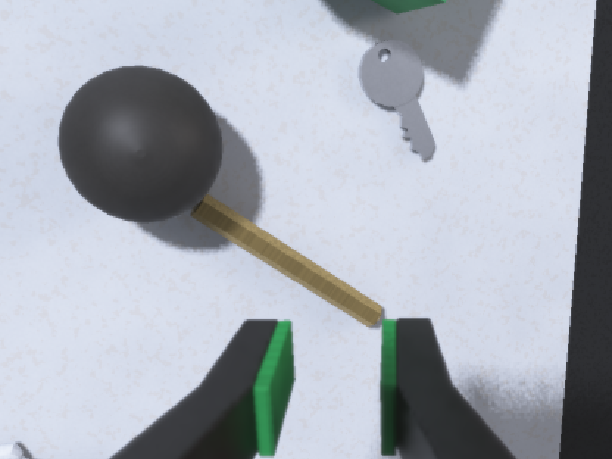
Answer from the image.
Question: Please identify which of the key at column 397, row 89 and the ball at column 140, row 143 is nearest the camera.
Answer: The ball

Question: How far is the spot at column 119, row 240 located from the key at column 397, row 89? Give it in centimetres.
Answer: 9.3 centimetres

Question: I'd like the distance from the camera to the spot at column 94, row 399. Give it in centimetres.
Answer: 22.6 centimetres

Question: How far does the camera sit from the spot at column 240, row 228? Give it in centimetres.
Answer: 21.5 centimetres

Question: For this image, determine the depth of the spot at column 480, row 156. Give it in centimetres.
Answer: 23.1 centimetres

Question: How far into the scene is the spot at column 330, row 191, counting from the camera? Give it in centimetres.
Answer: 22.5 centimetres

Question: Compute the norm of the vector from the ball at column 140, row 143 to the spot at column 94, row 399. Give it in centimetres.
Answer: 9.2 centimetres

